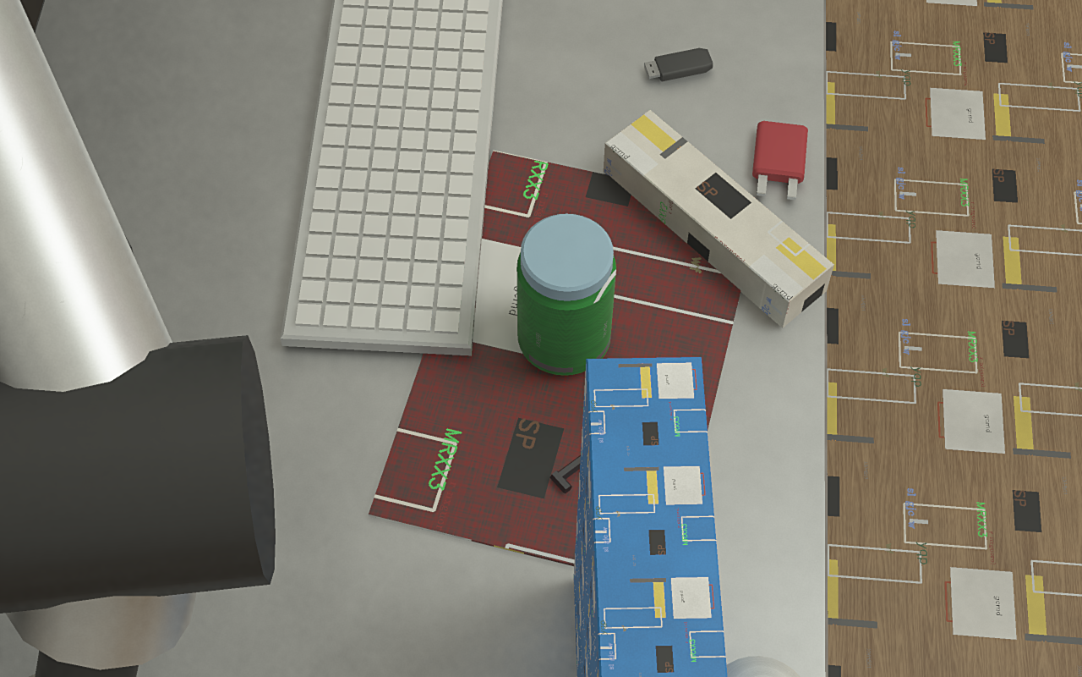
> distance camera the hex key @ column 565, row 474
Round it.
about 4 feet
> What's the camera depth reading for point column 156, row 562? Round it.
about 2 feet
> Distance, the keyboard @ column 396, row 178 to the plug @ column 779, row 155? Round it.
about 1 foot
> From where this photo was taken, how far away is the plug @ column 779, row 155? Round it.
about 4 feet
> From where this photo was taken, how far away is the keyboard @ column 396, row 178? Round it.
about 4 feet
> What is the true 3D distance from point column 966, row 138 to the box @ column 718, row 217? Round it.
about 4 feet
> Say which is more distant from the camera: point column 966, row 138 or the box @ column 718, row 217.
point column 966, row 138
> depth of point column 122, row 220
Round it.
about 4 feet
